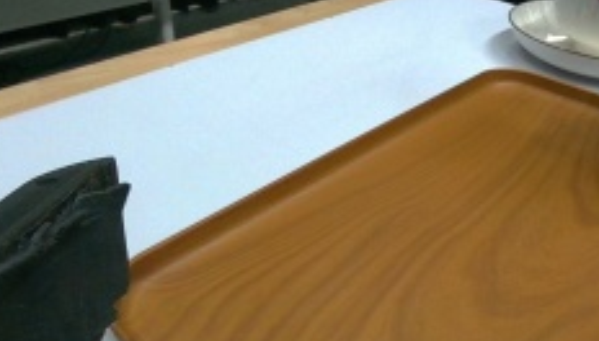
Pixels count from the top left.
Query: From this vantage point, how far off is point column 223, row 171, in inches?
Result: 14.1 in
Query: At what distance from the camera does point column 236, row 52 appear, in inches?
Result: 20.8 in
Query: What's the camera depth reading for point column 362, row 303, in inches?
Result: 10.2 in
